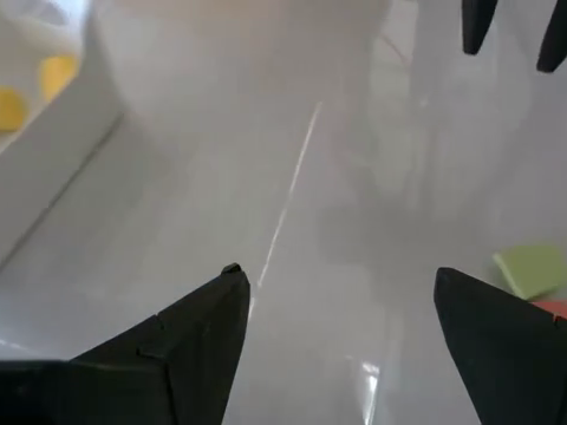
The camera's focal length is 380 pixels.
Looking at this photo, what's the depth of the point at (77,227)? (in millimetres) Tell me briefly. The range from the camera to the point at (77,227) is 259 millimeters.
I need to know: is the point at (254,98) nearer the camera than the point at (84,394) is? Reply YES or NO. NO.
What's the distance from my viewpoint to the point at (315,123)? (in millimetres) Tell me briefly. The camera is separated from the point at (315,123) by 303 millimeters.
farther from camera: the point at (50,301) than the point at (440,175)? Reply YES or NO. NO.
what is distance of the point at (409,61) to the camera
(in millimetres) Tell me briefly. In camera coordinates, the point at (409,61) has a depth of 340 millimeters.
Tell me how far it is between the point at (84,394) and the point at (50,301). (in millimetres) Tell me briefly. distance from the point at (84,394) to the point at (50,301) is roughly 227 millimeters
